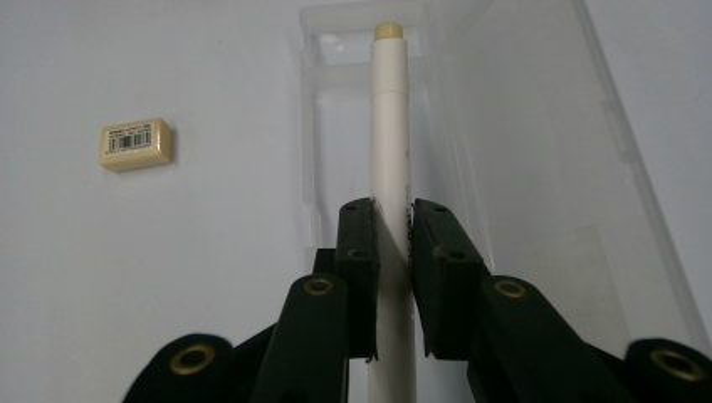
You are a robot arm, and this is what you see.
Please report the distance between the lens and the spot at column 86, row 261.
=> Approximately 186 mm
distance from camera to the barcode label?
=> Approximately 191 mm
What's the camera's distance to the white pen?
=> Approximately 96 mm
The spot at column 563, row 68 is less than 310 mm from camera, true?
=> Yes
